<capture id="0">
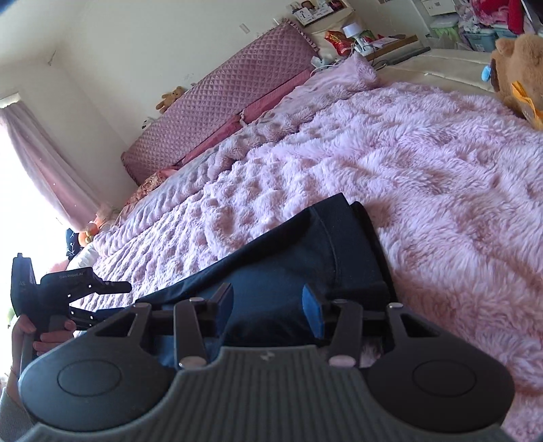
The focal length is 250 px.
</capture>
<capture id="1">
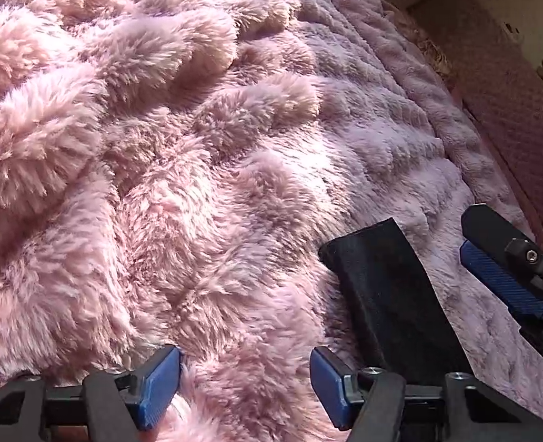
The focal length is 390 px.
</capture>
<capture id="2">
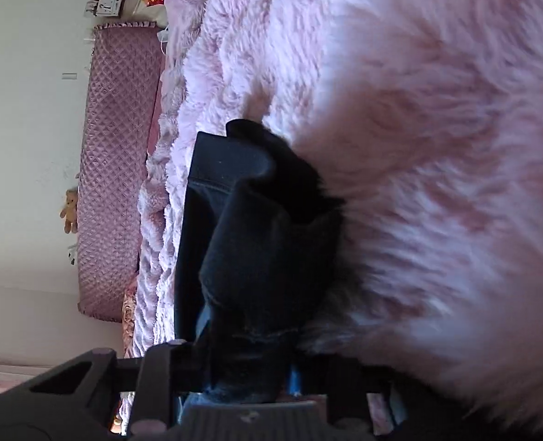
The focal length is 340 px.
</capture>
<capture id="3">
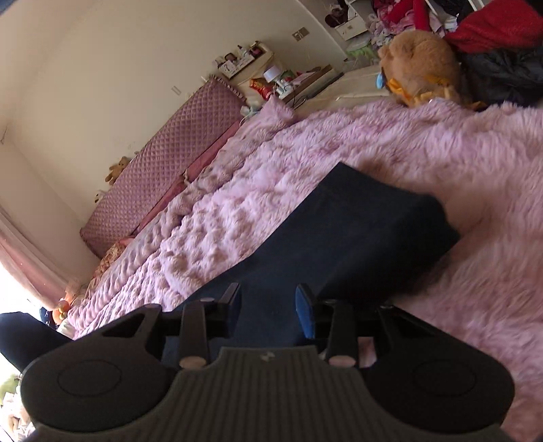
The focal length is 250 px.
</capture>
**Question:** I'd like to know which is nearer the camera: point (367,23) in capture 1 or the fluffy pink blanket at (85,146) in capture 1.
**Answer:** fluffy pink blanket at (85,146) in capture 1

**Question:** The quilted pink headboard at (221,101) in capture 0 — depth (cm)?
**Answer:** 182

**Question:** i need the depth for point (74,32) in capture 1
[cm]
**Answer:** 19

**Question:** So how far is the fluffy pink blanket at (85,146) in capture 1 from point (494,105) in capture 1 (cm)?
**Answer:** 200

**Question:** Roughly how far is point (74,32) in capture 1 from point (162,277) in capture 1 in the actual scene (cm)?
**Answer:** 16

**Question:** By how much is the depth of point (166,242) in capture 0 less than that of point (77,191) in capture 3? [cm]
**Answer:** 145

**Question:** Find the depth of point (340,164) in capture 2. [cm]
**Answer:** 10

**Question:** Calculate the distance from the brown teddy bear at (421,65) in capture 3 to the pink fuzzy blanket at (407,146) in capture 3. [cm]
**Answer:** 22

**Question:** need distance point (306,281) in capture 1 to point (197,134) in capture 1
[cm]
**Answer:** 11

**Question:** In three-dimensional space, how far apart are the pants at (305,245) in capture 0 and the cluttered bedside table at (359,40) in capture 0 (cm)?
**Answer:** 143

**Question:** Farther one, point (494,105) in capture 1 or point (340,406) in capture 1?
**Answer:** point (494,105) in capture 1

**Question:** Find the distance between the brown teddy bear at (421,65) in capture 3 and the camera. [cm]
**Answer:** 29

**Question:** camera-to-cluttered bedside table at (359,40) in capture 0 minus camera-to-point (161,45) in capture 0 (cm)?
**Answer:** -68

